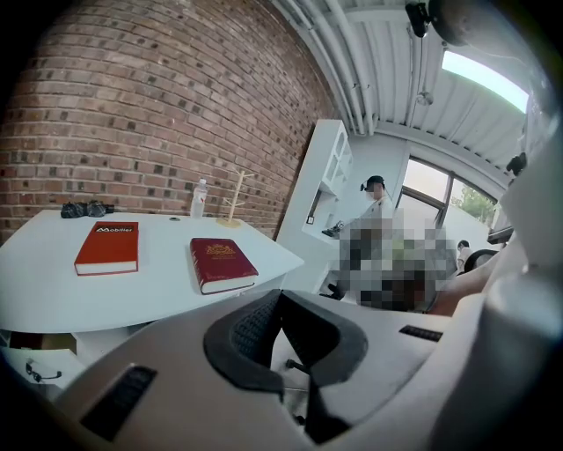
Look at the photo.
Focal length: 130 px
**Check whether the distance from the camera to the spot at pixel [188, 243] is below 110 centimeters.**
yes

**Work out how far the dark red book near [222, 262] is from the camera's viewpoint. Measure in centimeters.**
35.8 centimeters

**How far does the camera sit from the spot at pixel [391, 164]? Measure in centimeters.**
167.5 centimeters

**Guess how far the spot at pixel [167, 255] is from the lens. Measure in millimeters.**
340 millimeters

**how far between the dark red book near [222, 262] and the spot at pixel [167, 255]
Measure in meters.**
0.188 meters

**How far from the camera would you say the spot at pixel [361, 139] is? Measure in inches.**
74.4 inches

